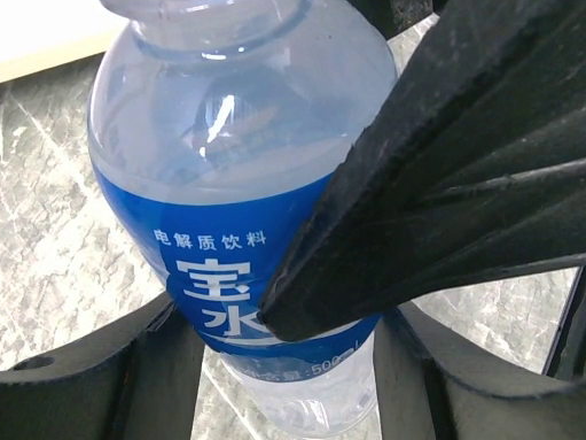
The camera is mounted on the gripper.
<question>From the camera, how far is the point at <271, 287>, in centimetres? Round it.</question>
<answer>8 centimetres.</answer>
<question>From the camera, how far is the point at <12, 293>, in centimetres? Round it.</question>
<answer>28 centimetres.</answer>
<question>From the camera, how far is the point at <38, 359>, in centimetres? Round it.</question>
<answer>8 centimetres.</answer>
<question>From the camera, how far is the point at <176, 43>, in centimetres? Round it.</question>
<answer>7 centimetres.</answer>
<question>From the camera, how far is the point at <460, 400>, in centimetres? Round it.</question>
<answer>6 centimetres.</answer>
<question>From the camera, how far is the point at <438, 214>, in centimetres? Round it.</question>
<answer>6 centimetres.</answer>
